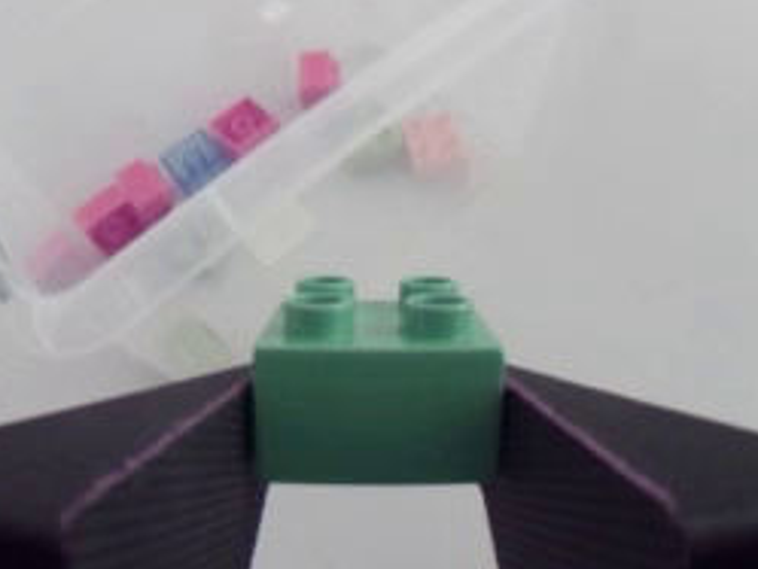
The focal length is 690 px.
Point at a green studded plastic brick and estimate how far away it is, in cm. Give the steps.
Location: (379, 369)
Edges: (254, 380), (503, 380)
Span in pixels = 503 - 254 = 249 px
Real span ≈ 3.3 cm
Depth = focal length × real span / span in pixels = 690 × 3.3 / 249 = 9.1 cm
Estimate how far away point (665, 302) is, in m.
0.344
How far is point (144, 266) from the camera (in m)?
0.182
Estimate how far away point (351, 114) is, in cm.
20.5
